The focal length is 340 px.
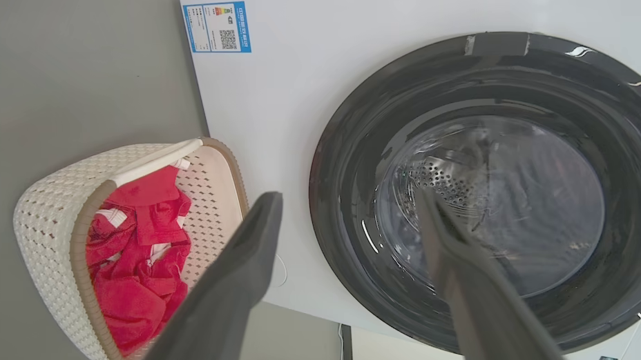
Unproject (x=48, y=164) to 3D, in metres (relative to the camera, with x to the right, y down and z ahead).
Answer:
(-0.291, -0.017, 0.382)

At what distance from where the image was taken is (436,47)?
0.375m

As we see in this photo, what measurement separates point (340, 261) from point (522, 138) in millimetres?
327

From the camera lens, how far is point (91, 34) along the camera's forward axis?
405 millimetres

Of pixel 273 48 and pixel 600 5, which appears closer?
pixel 600 5

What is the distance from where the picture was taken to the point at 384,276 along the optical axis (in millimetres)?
557

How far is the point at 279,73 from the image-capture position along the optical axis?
48.8cm

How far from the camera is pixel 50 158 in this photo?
15.09 inches

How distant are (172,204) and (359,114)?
0.293 meters

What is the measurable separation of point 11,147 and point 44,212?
3.04 inches

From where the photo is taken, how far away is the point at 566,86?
34.3cm

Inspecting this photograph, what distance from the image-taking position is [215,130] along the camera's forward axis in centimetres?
57.2

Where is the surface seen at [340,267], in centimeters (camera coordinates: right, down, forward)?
(3.5, 14.5, 56.3)

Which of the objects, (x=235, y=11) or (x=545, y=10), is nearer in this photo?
(x=545, y=10)

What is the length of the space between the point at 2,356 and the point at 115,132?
274 mm

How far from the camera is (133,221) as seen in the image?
17.62 inches

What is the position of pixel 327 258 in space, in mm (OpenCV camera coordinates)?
(12, 131, 572)

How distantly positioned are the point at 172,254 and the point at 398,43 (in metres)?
0.437

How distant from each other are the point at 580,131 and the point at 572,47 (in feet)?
0.330

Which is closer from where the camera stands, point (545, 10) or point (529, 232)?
point (545, 10)

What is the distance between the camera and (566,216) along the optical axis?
1.403ft
